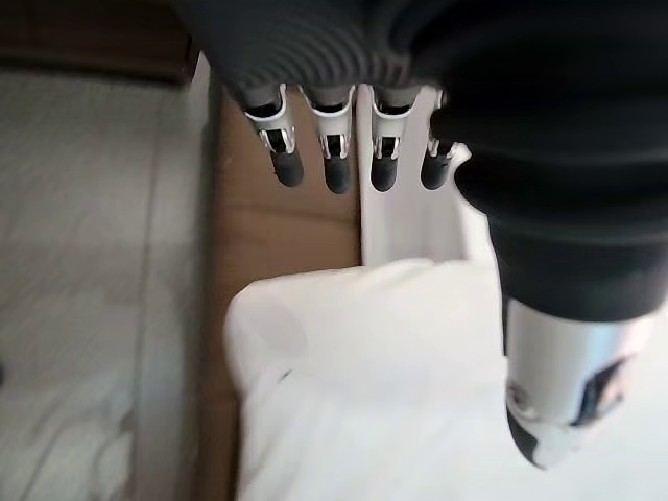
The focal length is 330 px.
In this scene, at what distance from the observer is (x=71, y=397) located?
613 millimetres

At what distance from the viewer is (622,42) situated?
40mm

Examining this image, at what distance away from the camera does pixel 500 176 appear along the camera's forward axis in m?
0.064

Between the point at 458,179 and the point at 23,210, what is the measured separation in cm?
87.8

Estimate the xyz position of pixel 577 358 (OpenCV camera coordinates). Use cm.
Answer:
(5.6, 2.1, 7.8)

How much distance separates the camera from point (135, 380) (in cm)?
64.5

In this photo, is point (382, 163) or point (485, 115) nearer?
point (485, 115)

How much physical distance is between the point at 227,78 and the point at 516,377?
0.377 ft

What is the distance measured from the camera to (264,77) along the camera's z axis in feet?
0.254

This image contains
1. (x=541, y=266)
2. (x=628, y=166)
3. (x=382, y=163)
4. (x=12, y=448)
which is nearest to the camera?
(x=628, y=166)

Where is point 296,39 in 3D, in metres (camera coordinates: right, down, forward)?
(-0.009, -0.045, 0.065)

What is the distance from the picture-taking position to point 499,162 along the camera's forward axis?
0.204 feet

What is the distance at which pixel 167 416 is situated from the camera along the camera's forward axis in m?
0.650

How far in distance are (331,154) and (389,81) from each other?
94 mm

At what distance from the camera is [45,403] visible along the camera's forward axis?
0.600 meters

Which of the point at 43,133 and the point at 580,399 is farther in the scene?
the point at 43,133

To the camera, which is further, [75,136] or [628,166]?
[75,136]

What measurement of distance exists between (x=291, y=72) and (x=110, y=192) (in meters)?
0.798

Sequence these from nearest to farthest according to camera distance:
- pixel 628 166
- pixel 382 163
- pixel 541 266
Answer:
pixel 628 166 < pixel 541 266 < pixel 382 163

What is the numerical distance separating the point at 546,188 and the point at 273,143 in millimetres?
123

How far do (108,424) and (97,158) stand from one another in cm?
54.6

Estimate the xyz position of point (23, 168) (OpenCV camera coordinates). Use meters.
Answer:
(-0.646, -0.205, 0.660)

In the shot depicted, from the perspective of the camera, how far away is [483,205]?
0.068 m
